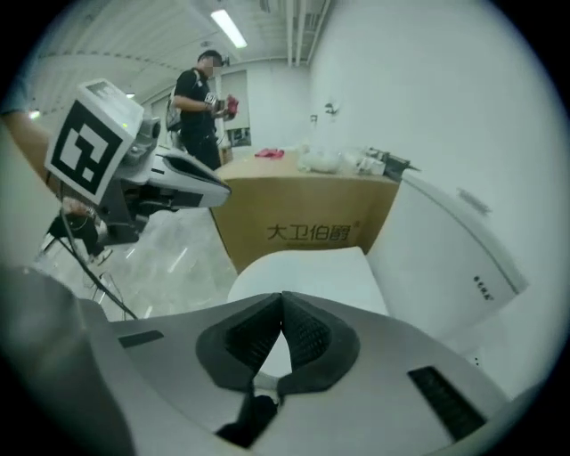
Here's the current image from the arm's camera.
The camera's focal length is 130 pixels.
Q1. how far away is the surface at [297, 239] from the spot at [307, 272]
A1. 19 cm

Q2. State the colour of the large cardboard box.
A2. The large cardboard box is brown.

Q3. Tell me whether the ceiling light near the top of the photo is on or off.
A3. The ceiling light is on.

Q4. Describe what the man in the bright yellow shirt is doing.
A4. The man's shirt is black rather than yellow, and he is standing and holding something red.

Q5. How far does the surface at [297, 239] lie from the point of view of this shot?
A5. 58 cm

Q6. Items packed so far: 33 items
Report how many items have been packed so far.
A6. 33 items

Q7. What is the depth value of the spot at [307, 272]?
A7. 41 cm

